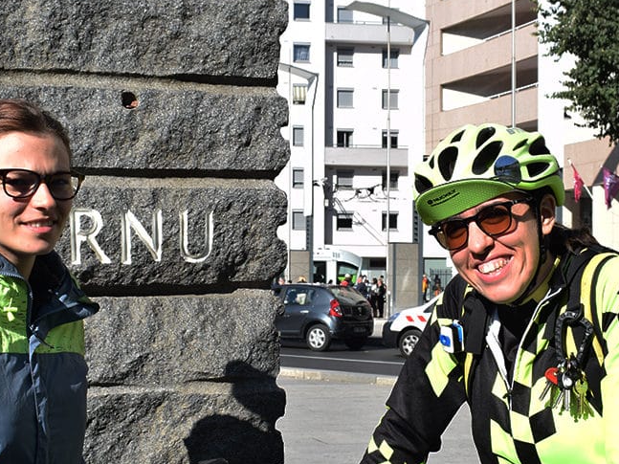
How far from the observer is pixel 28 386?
2.49m

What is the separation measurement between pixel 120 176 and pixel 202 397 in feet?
2.98

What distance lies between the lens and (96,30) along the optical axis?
4.30 m

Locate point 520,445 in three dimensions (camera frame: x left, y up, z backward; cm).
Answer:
(-52, -53, -278)

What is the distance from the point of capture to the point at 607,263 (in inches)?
106

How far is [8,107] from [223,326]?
6.24 ft

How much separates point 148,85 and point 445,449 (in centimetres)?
679

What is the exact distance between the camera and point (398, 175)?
235ft

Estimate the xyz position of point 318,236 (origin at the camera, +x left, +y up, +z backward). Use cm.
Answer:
(-51, -29, -6770)

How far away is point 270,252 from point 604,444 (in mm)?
2122

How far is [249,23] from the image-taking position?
14.8 feet

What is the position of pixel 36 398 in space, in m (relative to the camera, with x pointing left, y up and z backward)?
(0.61, -0.37, -2.49)

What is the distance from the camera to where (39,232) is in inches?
103

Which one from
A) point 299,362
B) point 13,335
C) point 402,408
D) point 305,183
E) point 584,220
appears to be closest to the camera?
point 13,335

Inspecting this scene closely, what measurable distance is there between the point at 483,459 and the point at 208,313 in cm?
168

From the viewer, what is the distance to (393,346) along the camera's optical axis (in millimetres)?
25278

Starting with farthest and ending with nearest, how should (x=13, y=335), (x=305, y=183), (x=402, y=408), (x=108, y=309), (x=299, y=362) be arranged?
(x=305, y=183) > (x=299, y=362) > (x=108, y=309) > (x=402, y=408) > (x=13, y=335)

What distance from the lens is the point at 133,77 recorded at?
4.36 metres

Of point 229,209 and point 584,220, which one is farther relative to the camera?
point 584,220

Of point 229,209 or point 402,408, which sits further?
point 229,209

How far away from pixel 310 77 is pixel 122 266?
48599 millimetres

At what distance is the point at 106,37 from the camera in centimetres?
431
